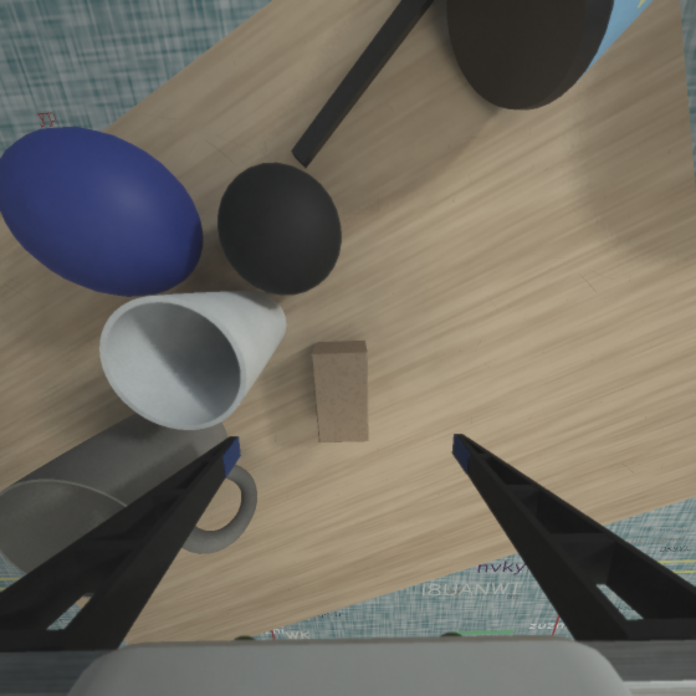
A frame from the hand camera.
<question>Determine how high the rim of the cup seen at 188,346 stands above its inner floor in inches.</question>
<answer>approximately 2.9 inches</answer>
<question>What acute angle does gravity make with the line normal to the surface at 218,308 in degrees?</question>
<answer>approximately 87 degrees</answer>
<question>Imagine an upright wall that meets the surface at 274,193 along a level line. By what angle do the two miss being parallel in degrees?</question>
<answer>approximately 65 degrees</answer>
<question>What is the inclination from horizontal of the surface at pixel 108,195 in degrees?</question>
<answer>approximately 37 degrees</answer>
